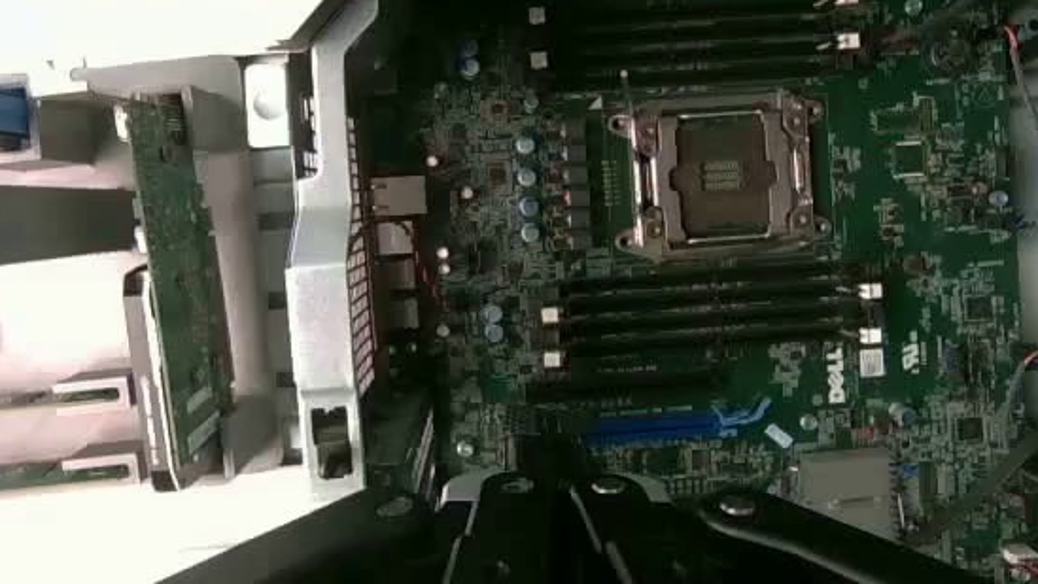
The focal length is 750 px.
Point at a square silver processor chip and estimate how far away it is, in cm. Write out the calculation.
Pixel: (723, 182)
Opposite edges: (633, 182), (810, 168)
Size in pixels = sqrt((810 - 633)^2 + (182 - 168)^2) = 178 px
Real size ≈ 8.4 cm
Depth = focal length * real size / size in pixels = 750 * 8.4 / 178 = 35.4 cm
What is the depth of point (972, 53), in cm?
35.2
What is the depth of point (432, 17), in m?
0.349
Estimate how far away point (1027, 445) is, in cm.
34.7
